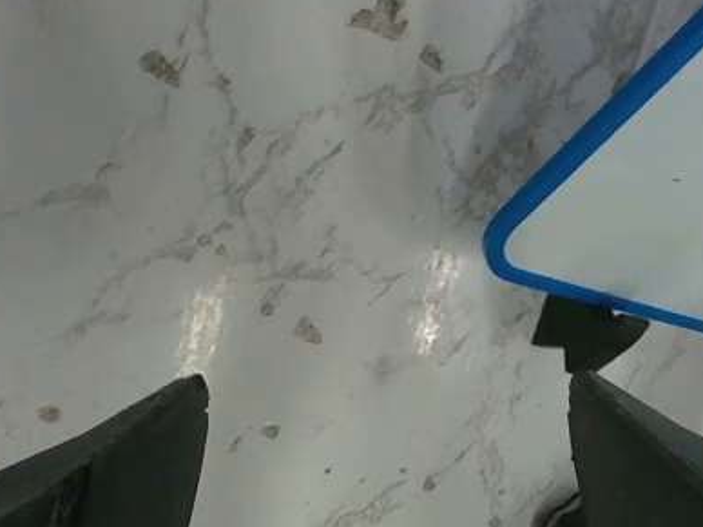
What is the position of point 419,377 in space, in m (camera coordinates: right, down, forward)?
(0.024, 0.040, 0.244)

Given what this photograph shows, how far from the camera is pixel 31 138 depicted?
173 mm

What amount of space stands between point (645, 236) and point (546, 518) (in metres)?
0.143

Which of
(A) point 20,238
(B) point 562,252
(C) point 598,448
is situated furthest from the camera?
(B) point 562,252

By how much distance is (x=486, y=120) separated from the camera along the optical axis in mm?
231

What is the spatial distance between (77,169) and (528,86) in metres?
0.142

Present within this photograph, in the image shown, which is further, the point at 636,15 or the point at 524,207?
the point at 636,15

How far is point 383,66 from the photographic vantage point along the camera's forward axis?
21.0 cm

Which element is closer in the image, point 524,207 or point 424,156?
point 524,207

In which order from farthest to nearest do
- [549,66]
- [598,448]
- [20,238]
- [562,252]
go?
[549,66] → [562,252] → [20,238] → [598,448]

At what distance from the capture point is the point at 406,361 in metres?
0.240

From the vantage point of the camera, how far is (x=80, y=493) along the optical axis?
0.298 feet

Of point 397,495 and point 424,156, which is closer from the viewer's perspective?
point 424,156

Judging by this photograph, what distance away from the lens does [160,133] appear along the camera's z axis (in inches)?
7.32

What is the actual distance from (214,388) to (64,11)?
0.106 m

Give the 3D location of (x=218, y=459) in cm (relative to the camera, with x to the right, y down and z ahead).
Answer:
(-4.1, 6.0, 21.6)

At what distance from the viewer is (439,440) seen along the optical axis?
0.838 feet

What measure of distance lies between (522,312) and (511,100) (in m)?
0.077

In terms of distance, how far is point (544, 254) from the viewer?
8.28 inches

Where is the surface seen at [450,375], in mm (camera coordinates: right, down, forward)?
(35, 40, 250)

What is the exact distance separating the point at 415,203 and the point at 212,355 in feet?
0.256

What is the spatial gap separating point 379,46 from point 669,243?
0.108 m

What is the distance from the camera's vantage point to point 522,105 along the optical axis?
236 millimetres
